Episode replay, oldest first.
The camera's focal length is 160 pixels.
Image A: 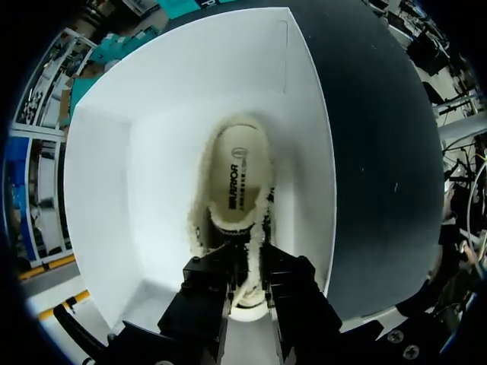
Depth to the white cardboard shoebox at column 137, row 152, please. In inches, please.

9.2 inches

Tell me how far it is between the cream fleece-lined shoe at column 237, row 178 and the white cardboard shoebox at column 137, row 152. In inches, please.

8.1 inches

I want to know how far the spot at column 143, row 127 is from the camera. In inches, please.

9.1 inches

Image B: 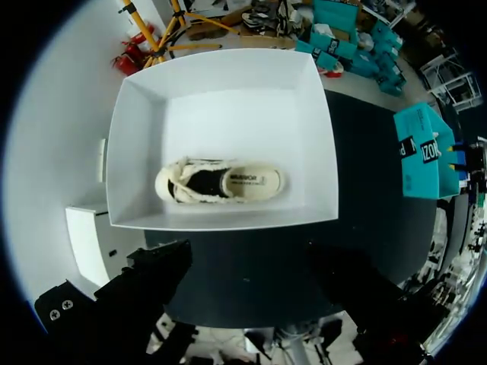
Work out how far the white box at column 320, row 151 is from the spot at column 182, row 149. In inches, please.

11.4 inches

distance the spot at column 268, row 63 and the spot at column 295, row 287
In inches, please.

20.3 inches

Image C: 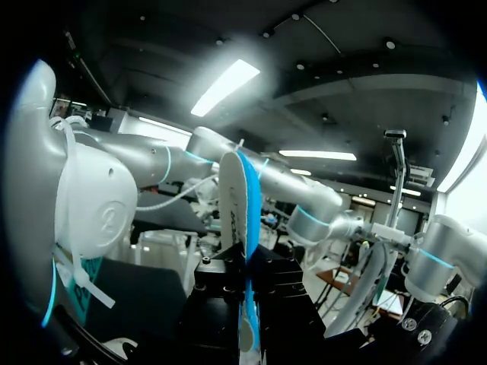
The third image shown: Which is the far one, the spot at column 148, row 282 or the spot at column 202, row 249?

the spot at column 202, row 249

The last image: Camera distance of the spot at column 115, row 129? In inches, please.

129.2 inches

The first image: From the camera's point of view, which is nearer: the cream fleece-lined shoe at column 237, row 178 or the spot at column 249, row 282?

the spot at column 249, row 282

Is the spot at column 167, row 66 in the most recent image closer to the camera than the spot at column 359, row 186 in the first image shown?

nope

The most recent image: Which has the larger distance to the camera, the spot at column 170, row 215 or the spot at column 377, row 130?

the spot at column 377, row 130

